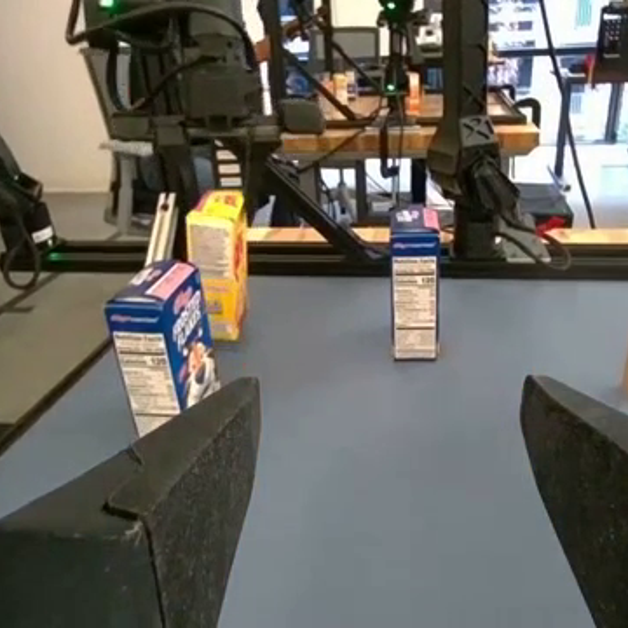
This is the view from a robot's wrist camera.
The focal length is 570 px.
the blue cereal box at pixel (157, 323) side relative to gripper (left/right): Left
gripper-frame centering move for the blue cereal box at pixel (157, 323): Left by 0.136 m, down by 0.083 m
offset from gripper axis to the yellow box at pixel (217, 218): Left by 0.123 m, down by 0.041 m
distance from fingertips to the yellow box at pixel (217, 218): 0.401 m
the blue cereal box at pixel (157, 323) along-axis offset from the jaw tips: 0.246 m
